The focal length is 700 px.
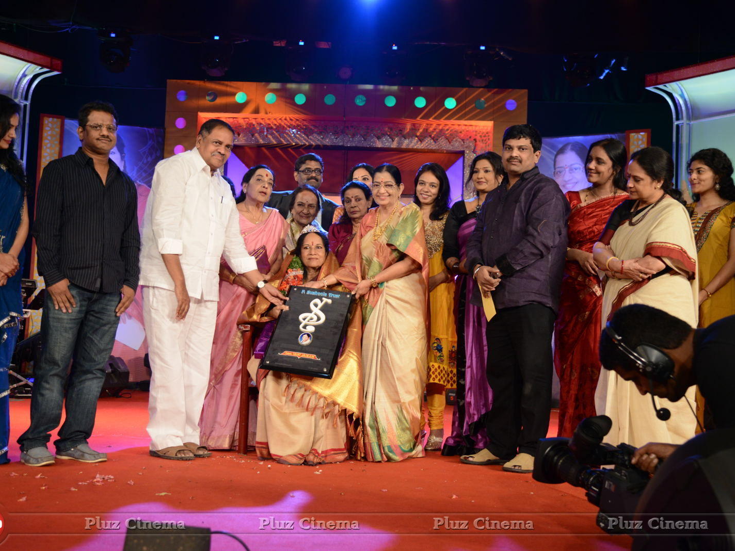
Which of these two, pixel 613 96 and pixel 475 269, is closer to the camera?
pixel 475 269

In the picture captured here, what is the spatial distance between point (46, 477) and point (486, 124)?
6.72m

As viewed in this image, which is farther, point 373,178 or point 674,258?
point 373,178

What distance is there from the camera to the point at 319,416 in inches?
159

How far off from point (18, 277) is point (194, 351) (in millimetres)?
1017

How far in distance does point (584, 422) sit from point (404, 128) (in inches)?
268

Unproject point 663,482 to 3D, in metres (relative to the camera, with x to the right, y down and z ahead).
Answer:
(0.64, 0.45, 1.52)

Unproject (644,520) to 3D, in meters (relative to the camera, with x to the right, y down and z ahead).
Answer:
(0.62, 0.55, 1.57)

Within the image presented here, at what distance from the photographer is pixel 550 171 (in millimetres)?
8394

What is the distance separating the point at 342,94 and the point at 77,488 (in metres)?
6.57

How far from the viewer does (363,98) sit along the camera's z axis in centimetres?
861

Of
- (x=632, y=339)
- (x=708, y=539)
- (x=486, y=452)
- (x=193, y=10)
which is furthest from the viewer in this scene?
(x=193, y=10)

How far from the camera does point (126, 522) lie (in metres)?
2.33

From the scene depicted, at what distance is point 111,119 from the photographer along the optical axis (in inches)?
147

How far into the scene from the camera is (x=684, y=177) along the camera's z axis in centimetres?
756

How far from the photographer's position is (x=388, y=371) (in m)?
4.25

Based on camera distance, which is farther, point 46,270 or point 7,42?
point 7,42

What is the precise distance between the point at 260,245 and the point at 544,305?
194 cm

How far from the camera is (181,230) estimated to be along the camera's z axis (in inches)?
156

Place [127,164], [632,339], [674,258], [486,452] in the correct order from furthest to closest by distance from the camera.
1. [127,164]
2. [486,452]
3. [674,258]
4. [632,339]

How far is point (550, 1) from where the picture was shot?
6667mm

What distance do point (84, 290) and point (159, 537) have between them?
7.34 feet

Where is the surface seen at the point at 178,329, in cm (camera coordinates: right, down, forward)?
(-107, 31, 391)
